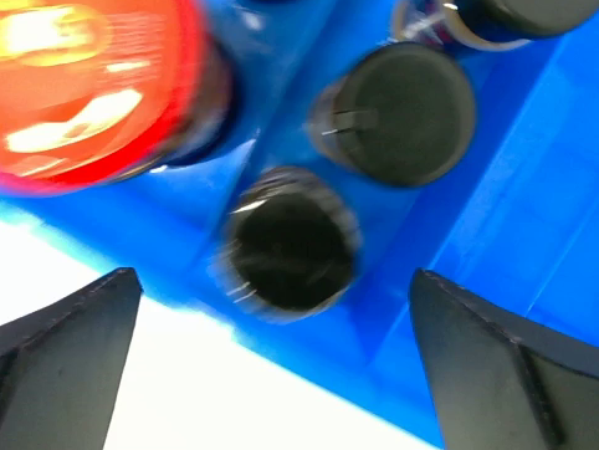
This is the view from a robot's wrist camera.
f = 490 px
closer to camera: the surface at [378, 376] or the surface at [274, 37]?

surface at [378, 376]

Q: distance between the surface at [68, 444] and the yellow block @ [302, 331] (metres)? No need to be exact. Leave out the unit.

not in this picture

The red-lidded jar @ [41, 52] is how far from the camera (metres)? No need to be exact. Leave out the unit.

0.10

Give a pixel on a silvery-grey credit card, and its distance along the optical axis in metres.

no silvery-grey credit card visible

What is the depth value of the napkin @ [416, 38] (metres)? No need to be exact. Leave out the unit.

not in frame

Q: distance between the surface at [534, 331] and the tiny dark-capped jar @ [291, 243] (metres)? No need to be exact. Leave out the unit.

0.07

